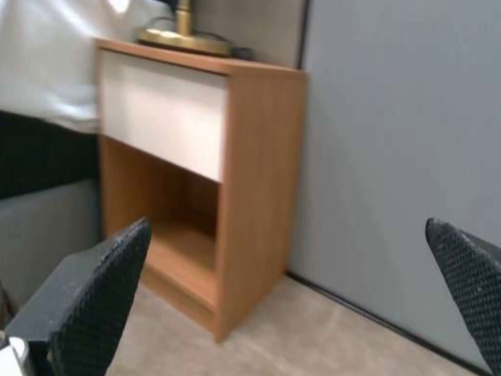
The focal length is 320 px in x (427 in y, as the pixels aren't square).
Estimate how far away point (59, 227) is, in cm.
74.4
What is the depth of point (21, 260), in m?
0.68
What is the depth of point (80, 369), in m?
0.08
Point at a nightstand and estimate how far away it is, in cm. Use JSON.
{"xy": [200, 140], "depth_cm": 57.7}
